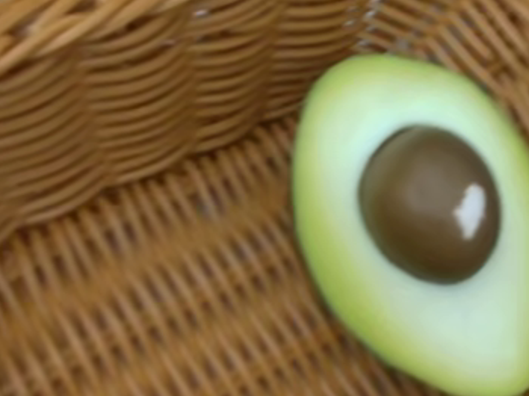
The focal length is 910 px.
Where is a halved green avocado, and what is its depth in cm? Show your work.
Pixel: (428, 225)
Edges: (424, 64), (424, 380)
Span in pixels = 380 - 64 = 316 px
Actual span ~ 7.4 cm
Distance from the camera = focal length * actual span / span in pixels = 910 * 7.4 / 316 = 21.3 cm
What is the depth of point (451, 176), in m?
0.200
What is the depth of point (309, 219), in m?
0.204
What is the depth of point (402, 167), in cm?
20.1
